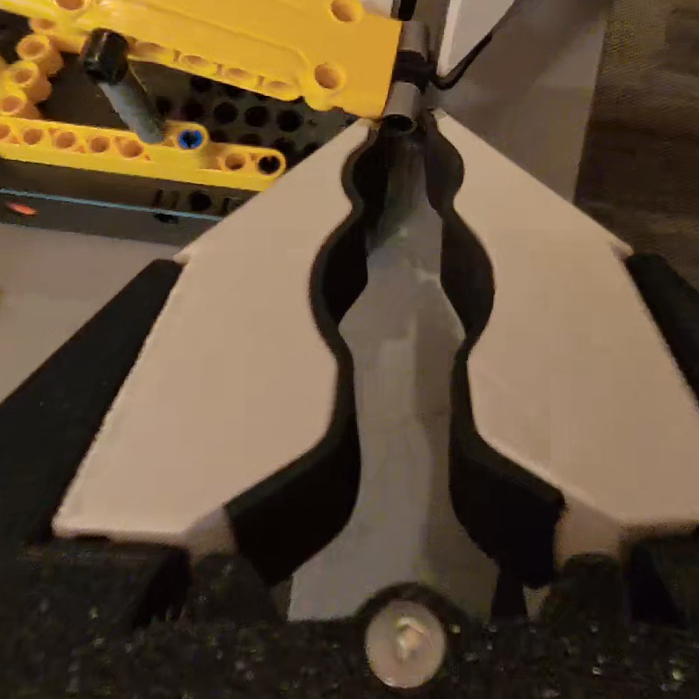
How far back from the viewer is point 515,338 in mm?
83

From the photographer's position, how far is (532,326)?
0.085 m

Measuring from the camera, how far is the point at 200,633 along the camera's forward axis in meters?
0.059

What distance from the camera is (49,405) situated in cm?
8.1

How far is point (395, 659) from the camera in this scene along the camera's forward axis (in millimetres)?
58
